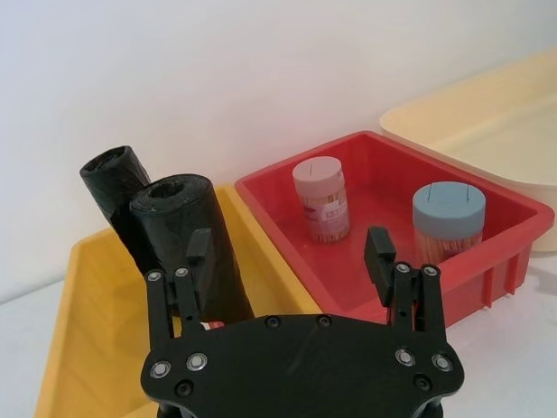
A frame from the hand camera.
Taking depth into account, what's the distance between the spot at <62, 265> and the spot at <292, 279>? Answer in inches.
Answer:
12.8 inches
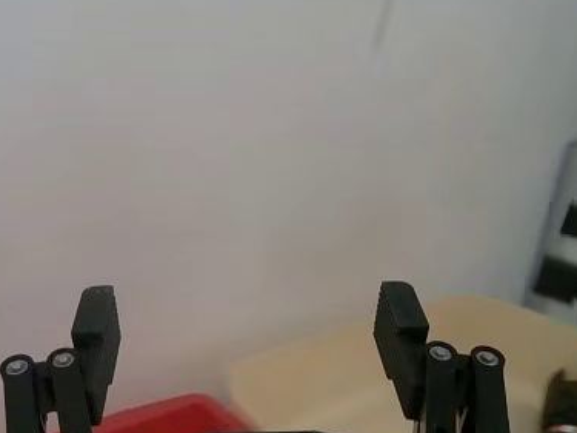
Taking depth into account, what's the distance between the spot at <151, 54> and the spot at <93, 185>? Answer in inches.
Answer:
3.5 inches
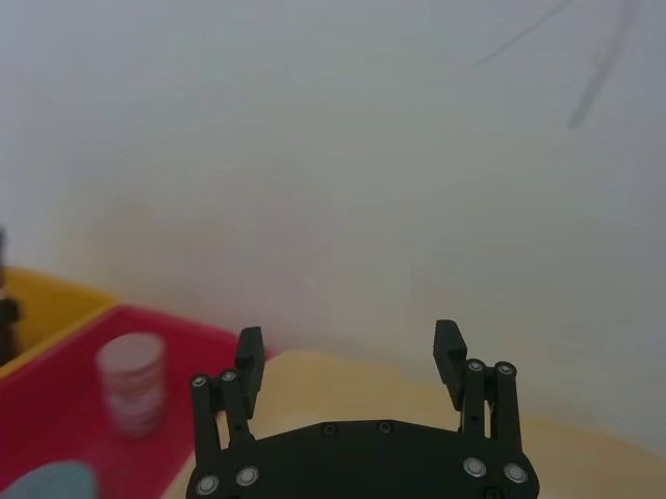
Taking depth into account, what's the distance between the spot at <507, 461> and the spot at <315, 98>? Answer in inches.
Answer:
12.2 inches
